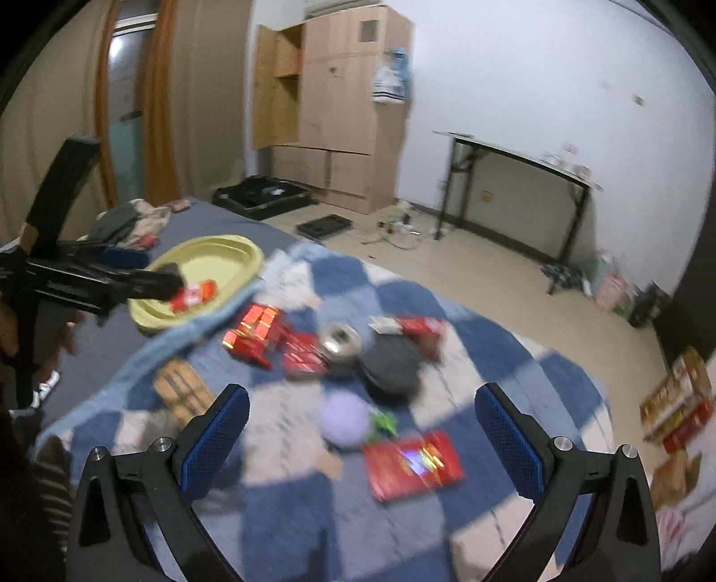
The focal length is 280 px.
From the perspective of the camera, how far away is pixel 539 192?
60.16 inches

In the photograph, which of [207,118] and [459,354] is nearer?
[459,354]

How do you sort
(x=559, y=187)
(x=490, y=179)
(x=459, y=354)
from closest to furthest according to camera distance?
(x=459, y=354) → (x=559, y=187) → (x=490, y=179)

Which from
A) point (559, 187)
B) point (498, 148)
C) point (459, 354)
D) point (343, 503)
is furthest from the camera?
point (559, 187)

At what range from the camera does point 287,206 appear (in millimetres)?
1993

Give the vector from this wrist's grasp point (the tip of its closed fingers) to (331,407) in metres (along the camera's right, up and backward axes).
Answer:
(-0.031, -0.070, -0.152)

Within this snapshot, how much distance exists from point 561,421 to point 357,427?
263mm

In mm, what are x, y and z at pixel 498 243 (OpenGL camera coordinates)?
(1040, 469, -1874)

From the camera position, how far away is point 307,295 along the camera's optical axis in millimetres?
450

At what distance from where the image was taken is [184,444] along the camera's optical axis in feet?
0.21

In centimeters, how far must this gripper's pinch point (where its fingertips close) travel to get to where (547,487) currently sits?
9.5

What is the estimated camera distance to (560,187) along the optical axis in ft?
4.63

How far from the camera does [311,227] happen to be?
5.615ft

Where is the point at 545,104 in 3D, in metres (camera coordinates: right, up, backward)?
(1.212, 1.315, -1.138)

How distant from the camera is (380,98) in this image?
4.815 feet

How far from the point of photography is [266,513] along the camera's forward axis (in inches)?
8.28

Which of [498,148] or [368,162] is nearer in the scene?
[498,148]

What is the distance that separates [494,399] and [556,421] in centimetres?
29.0

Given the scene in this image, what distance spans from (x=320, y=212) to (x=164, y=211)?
4.701 feet

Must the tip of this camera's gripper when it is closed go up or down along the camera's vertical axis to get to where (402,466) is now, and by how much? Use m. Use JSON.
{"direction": "down", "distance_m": 0.115}

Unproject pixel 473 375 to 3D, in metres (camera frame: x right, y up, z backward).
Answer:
(0.150, -0.091, -0.338)

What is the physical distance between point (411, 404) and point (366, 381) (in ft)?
0.20

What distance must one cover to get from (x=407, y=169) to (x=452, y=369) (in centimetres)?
213.4

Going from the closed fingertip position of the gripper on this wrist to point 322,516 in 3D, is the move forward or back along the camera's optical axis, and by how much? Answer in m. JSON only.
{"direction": "forward", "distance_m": 0.084}

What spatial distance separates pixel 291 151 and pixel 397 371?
2.35 metres

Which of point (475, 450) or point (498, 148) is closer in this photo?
point (475, 450)

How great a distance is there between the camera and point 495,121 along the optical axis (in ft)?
4.73
